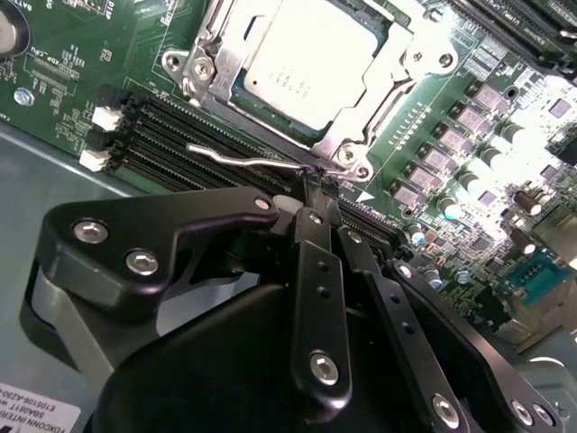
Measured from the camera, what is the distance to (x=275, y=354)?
0.070m

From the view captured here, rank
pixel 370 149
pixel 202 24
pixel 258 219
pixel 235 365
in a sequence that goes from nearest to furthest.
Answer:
pixel 235 365 → pixel 258 219 → pixel 202 24 → pixel 370 149

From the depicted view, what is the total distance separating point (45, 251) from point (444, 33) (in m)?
0.148

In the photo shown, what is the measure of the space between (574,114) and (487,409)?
13.4 cm

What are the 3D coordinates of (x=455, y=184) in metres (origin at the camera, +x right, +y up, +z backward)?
(0.079, 0.014, -0.167)

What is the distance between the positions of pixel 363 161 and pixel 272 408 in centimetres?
12.2

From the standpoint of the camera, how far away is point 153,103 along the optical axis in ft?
0.491

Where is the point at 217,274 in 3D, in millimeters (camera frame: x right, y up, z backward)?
(-21, -18, -106)

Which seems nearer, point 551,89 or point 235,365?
point 235,365

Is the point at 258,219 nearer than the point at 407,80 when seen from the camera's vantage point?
Yes

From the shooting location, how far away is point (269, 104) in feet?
0.482

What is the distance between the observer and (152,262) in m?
0.072

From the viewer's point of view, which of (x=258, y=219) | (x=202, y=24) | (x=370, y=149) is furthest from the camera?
(x=370, y=149)

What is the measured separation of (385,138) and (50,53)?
145 millimetres

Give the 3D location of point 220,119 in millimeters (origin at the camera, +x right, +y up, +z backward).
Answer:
(-29, 41, -155)

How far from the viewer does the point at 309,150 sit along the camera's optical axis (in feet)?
0.514

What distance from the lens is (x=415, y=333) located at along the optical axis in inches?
3.32

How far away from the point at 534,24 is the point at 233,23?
112 mm

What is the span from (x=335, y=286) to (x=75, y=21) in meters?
0.144

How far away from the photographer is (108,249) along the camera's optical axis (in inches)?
2.73

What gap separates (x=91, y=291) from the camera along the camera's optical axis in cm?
6.7

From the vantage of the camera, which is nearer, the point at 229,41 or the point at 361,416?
the point at 361,416

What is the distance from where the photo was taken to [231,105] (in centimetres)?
14.7
